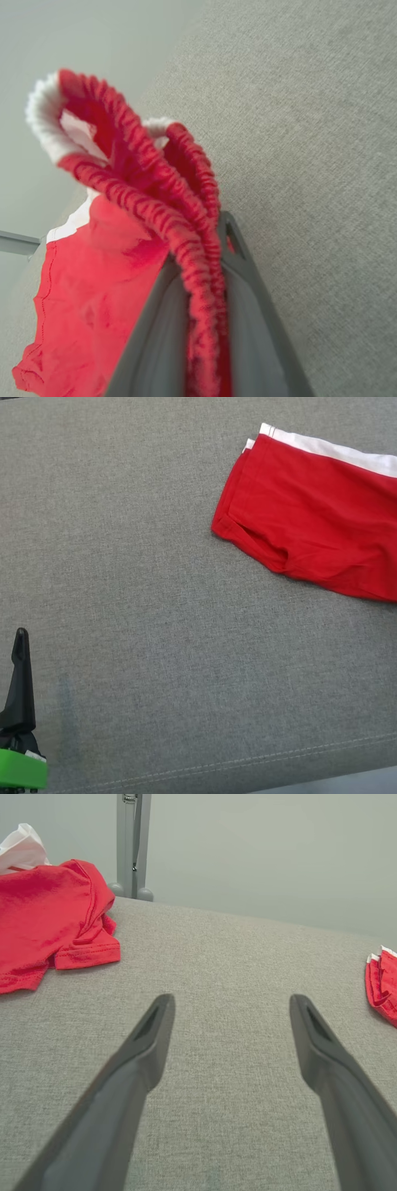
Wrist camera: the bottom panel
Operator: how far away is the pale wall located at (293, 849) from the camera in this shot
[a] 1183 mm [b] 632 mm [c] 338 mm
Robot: b
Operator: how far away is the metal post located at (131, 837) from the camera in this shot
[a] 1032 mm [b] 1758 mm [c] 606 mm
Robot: c
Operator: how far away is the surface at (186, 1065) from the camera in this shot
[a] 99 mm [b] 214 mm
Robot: b
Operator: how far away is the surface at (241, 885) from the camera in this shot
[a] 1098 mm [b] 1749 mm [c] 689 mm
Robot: c
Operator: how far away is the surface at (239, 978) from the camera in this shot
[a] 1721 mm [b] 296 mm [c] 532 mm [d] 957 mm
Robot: b
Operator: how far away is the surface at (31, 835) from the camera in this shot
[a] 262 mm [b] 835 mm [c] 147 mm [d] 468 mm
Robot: a
